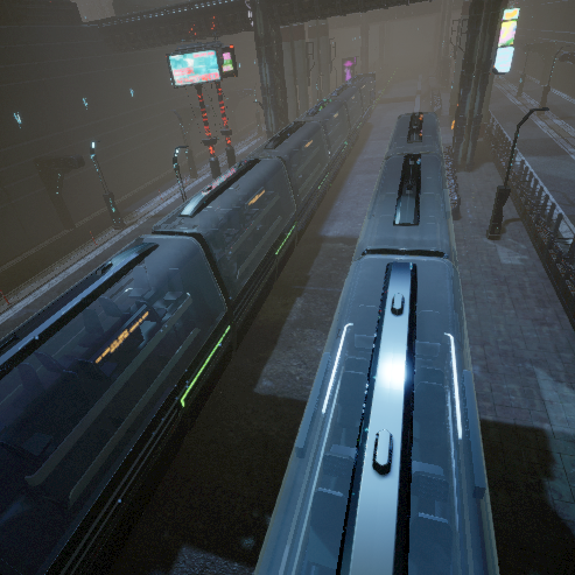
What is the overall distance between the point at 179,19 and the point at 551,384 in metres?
30.5

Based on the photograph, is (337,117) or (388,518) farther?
(337,117)

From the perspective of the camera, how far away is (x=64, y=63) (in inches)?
1002

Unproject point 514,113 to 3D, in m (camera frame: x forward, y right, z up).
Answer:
(40.44, 23.69, 18.11)

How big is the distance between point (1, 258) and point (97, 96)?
14.7 metres

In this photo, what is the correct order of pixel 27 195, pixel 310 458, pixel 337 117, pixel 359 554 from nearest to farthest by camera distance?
pixel 359 554, pixel 310 458, pixel 27 195, pixel 337 117

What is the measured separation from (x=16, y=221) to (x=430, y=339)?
25.8m

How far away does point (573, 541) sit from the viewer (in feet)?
25.3

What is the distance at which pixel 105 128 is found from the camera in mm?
29225

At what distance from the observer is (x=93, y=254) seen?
22.1m

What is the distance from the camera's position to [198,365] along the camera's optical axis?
10.7 m

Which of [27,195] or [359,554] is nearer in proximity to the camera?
[359,554]

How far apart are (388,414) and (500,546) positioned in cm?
591

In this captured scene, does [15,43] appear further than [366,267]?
Yes

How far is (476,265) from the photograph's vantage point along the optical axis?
659 inches

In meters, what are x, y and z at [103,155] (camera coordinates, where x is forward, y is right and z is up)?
(29.15, -14.57, 10.38)

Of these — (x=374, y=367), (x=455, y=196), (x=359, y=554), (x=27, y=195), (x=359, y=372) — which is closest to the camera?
(x=359, y=554)

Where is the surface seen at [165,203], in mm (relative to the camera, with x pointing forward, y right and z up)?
(28697, -9512, 6477)

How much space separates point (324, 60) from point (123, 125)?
24878mm

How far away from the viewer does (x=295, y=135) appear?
2387 cm

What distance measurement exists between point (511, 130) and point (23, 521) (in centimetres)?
4244

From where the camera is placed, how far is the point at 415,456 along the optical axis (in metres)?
6.03

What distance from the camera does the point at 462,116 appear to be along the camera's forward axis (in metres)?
25.2
